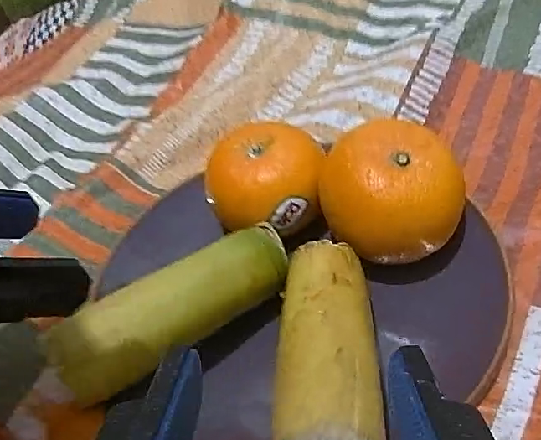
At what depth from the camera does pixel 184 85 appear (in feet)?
1.277

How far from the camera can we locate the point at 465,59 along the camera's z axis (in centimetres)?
32.9

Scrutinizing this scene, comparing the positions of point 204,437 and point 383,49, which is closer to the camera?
point 204,437

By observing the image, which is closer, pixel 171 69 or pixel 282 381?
pixel 282 381

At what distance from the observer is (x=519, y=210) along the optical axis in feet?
0.810

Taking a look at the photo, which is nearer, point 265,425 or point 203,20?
point 265,425

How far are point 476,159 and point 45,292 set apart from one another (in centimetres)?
24.6

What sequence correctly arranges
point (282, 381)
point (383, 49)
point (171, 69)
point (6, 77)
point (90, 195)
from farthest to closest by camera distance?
point (6, 77) → point (171, 69) → point (383, 49) → point (90, 195) → point (282, 381)

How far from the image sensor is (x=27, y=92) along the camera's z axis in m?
0.411

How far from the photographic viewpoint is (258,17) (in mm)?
413

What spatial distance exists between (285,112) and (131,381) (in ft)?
0.734

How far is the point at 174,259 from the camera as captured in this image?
0.857ft

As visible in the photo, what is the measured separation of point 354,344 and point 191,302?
2.73 inches

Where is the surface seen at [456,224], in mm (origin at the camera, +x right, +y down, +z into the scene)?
(81, 2, 216)

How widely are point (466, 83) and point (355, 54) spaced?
9.5 cm

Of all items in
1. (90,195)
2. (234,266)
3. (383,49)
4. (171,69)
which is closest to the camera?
(234,266)

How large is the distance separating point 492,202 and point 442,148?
2.65 inches

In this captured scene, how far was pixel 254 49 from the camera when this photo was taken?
0.403m

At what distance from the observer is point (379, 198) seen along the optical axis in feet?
0.689

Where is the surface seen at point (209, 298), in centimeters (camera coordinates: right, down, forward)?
(-2.4, 3.1, 20.5)

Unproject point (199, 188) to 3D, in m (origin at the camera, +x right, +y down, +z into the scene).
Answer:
(-0.040, -0.017, 0.289)

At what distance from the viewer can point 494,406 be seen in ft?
0.584
